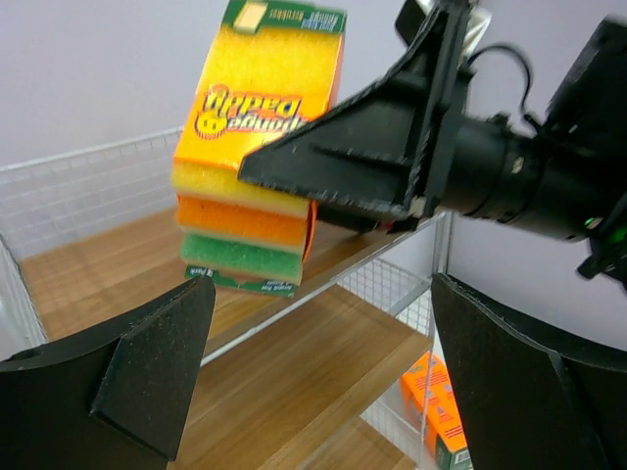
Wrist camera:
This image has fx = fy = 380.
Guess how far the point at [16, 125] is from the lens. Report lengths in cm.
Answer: 30.4 cm
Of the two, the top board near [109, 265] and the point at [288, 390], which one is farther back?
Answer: the point at [288, 390]
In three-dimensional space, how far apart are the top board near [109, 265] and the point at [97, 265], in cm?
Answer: 0.9 cm
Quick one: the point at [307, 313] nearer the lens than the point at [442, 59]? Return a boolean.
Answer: false
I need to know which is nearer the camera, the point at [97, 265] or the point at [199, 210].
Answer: the point at [199, 210]
